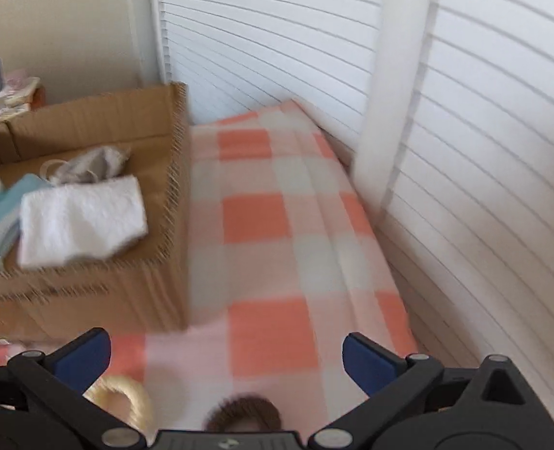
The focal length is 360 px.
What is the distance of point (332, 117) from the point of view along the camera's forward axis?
0.424m

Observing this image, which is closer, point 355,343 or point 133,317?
point 355,343

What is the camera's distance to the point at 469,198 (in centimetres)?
25.6

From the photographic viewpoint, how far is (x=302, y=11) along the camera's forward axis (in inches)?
15.12

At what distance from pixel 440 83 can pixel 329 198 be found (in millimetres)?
147

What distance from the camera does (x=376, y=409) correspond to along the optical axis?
0.066 metres

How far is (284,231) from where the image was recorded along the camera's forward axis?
29.7cm

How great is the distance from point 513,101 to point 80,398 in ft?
0.882

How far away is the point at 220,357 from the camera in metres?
0.217

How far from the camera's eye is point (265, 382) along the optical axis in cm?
20.6

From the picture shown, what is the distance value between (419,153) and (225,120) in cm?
26.9

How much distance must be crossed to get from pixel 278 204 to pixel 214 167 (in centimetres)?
8.2

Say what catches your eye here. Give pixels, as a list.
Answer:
- cream ring [127, 392]
- brown ring [243, 412]

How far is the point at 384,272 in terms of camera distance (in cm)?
27.7

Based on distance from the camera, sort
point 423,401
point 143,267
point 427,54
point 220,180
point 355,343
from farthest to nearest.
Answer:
point 220,180, point 427,54, point 143,267, point 355,343, point 423,401

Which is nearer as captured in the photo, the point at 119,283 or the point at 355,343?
the point at 355,343

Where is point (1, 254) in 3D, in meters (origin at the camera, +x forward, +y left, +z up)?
(0.235, 0.227, -0.021)

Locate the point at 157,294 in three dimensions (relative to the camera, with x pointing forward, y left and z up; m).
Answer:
(0.185, 0.064, -0.037)
